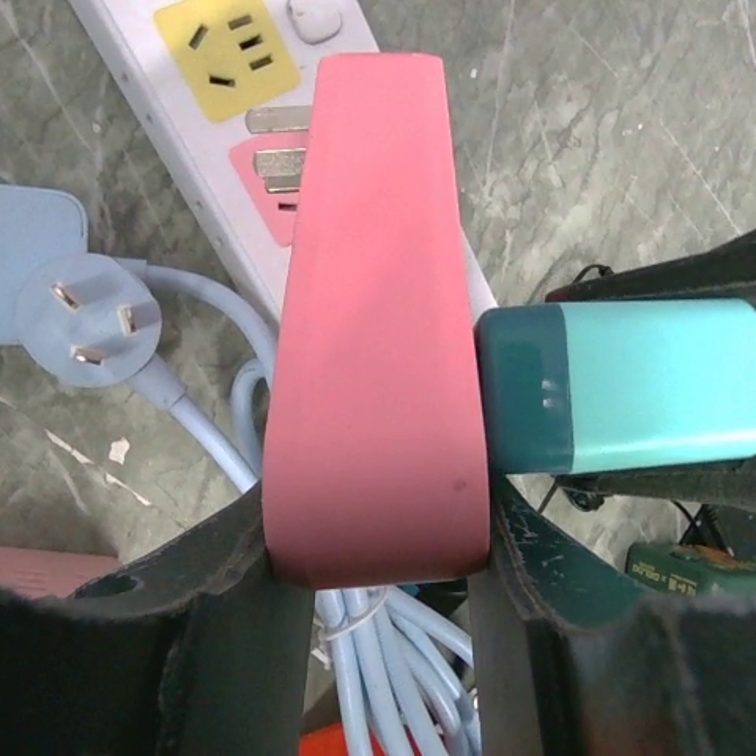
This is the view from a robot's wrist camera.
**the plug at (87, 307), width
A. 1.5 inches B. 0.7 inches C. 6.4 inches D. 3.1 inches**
A.

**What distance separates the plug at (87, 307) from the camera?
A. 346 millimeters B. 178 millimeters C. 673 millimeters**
B.

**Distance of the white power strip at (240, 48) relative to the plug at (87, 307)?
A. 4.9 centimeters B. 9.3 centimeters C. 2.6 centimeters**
B.

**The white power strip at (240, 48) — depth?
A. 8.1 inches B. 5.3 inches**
A.

